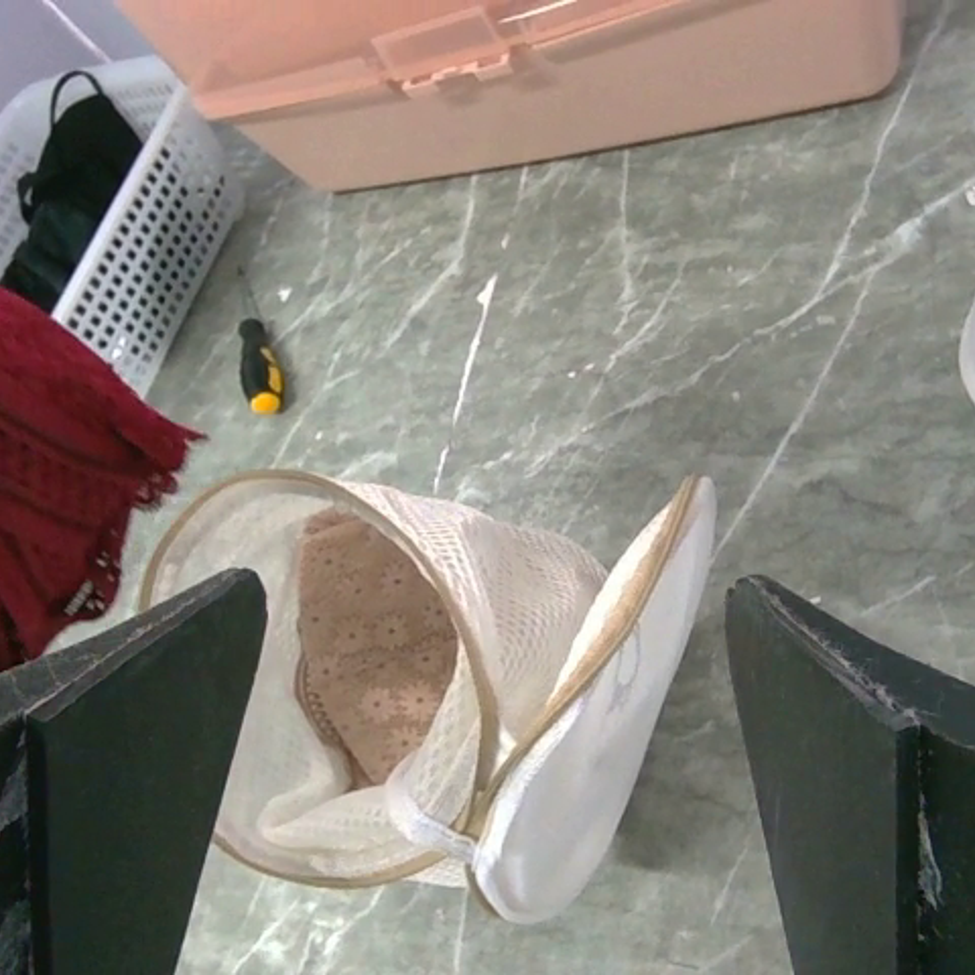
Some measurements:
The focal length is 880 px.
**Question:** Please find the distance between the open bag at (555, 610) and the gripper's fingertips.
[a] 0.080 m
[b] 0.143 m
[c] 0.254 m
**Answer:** b

